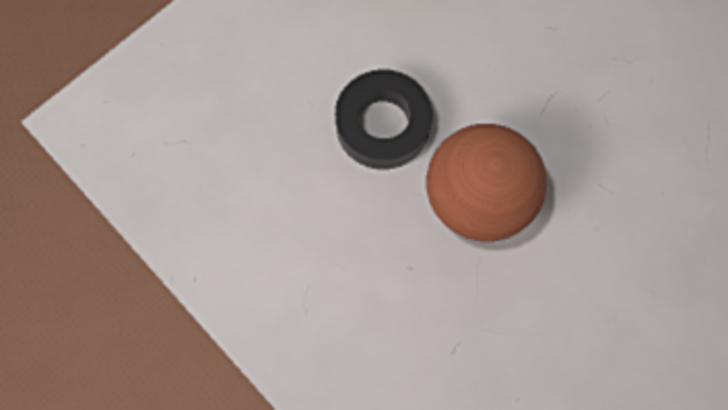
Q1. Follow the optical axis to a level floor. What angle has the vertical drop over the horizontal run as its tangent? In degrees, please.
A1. Around 75°

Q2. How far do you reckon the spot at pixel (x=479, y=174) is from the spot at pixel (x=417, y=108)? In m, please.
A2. Around 0.078 m

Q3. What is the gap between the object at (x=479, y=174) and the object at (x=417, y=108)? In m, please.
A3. Around 0.013 m

